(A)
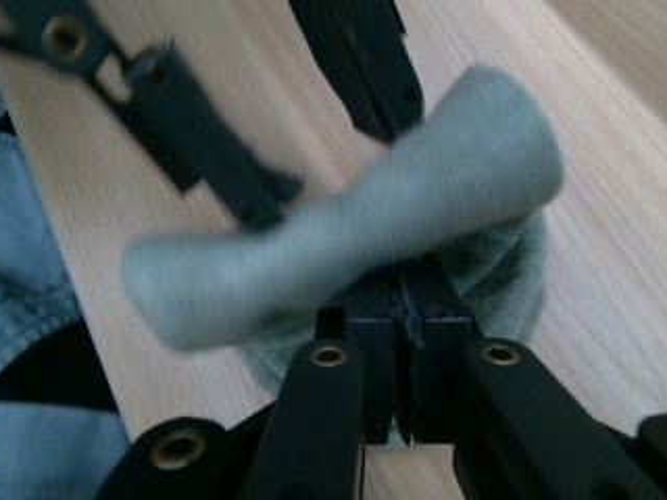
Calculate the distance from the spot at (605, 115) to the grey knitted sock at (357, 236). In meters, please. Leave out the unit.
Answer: 0.112
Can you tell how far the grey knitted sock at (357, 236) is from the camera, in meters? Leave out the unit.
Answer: 0.067
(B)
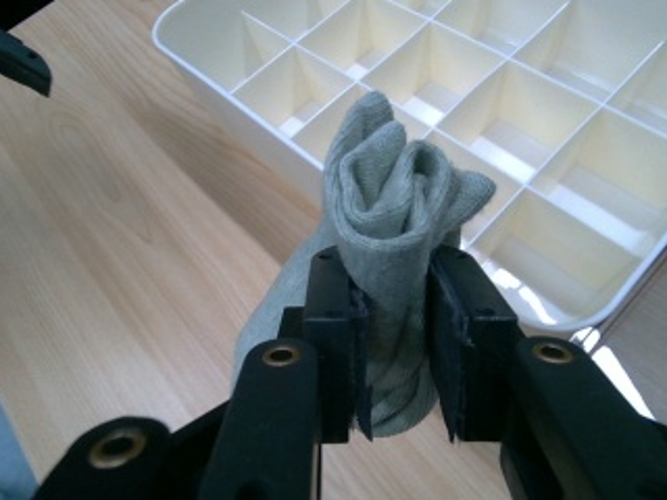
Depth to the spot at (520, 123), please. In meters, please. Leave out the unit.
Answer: 0.278
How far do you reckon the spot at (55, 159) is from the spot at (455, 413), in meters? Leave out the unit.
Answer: 0.382
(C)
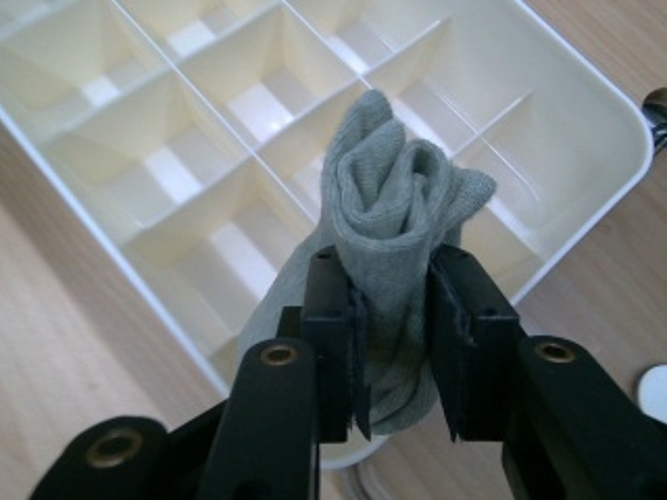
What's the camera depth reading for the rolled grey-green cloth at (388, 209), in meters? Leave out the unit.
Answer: 0.087
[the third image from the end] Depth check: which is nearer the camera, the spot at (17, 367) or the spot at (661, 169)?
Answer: spot at (661, 169)
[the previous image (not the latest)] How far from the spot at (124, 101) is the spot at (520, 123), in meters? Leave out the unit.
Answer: 0.305
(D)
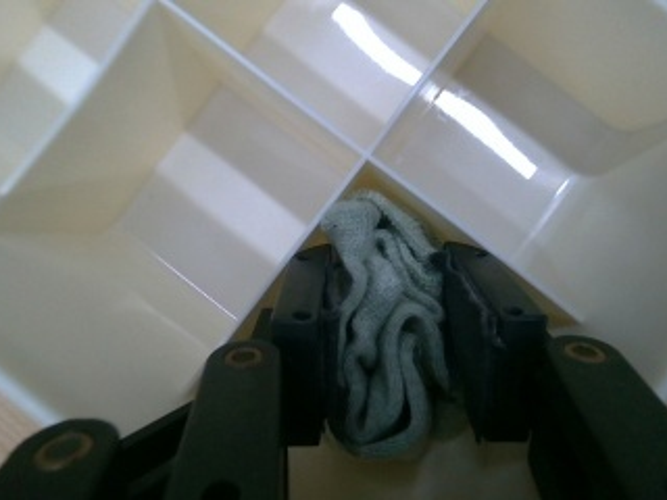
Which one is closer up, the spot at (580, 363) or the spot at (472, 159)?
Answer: spot at (580, 363)
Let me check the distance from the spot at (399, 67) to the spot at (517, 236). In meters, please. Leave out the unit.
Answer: 0.065
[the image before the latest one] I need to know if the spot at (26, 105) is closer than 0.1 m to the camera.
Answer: No
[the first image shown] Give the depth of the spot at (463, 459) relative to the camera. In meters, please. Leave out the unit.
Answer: 0.063
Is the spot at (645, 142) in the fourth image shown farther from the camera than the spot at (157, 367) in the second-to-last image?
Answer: No
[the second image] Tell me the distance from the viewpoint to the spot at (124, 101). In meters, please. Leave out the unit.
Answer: 0.373
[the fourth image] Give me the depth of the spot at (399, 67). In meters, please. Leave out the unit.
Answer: 0.142
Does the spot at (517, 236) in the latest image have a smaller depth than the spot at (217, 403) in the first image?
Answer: No
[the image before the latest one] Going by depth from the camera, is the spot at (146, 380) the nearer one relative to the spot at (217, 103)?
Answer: Yes
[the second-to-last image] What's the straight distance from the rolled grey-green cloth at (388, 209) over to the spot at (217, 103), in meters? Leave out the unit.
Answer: 0.194
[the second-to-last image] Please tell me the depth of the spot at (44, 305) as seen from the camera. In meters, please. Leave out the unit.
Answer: 0.221
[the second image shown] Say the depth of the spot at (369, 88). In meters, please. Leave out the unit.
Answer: 0.259
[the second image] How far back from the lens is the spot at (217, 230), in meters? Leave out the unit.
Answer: 0.297
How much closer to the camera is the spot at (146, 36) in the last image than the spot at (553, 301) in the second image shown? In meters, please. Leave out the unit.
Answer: 0.128
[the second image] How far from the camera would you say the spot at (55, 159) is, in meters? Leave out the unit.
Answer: 0.358
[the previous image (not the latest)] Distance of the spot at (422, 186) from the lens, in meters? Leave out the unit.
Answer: 0.091
